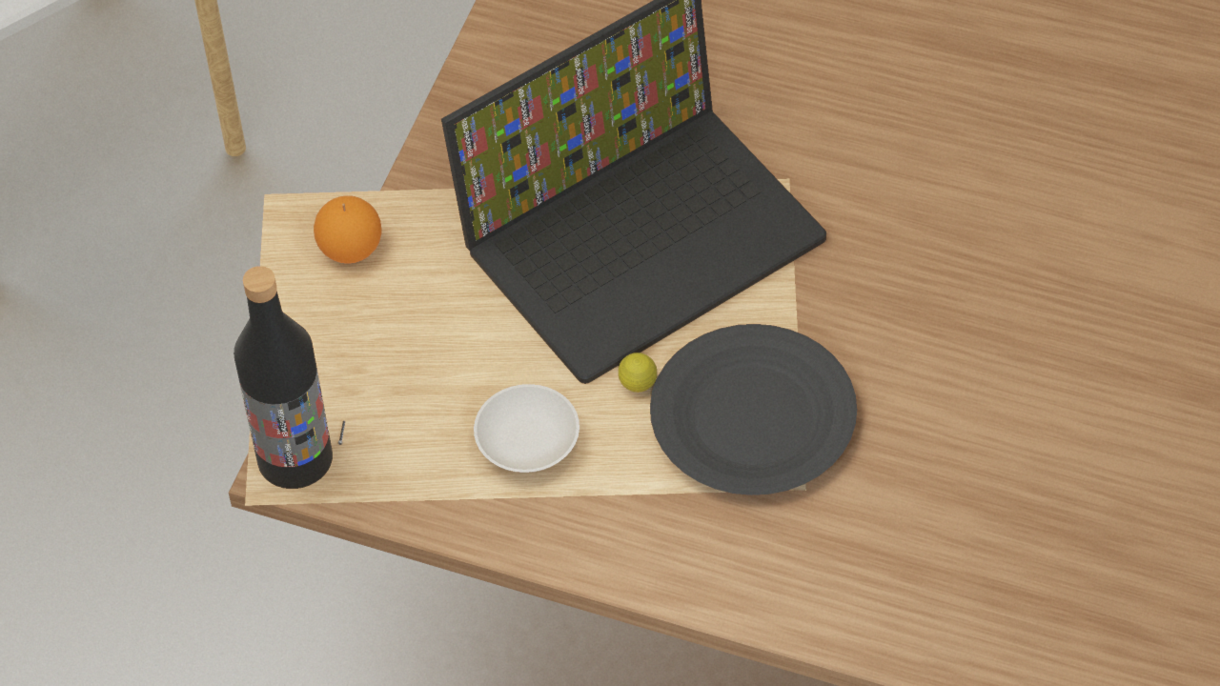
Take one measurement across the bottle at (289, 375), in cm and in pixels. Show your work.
True span ≈ 7.4 cm
Edges: (240, 384), (317, 370)
Span in pixels = √((317 − 240)² + (384 − 370)²) = 78 px
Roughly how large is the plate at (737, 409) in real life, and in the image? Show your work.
True span ≈ 20.6 cm
Edges: (650, 409), (856, 409)
Span in pixels = 856 − 650 = 206 px
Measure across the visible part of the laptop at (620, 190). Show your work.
True span ≈ 30.6 cm
Edges: (547, 59), (693, 320)
Span in pixels = √((693 − 547)² + (320 − 59)²) = 299 px
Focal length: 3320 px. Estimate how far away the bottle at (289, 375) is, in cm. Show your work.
Distance from the camera = focal length × true span ÷ span in pixels = 3320 × 7.4 ÷ 78 = 315.0 cm
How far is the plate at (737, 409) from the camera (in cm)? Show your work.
Distance from the camera = focal length × true span ÷ span in pixels = 3320 × 20.6 ÷ 206 = 332.0 cm
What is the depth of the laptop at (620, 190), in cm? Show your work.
Distance from the camera = focal length × true span ÷ span in pixels = 3320 × 30.6 ÷ 299 = 339.8 cm
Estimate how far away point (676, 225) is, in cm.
346.9
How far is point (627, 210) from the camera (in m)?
3.48
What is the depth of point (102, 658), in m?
4.03
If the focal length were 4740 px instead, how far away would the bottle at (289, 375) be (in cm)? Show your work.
Distance from the camera = focal length × true span ÷ span in pixels = 4740 × 7.4 ÷ 78 = 449.7 cm
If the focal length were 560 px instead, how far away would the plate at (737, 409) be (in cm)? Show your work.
Distance from the camera = focal length × true span ÷ span in pixels = 560 × 20.6 ÷ 206 = 56.0 cm
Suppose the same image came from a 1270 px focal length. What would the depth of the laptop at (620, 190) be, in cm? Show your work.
Distance from the camera = focal length × true span ÷ span in pixels = 1270 × 30.6 ÷ 299 = 130.0 cm
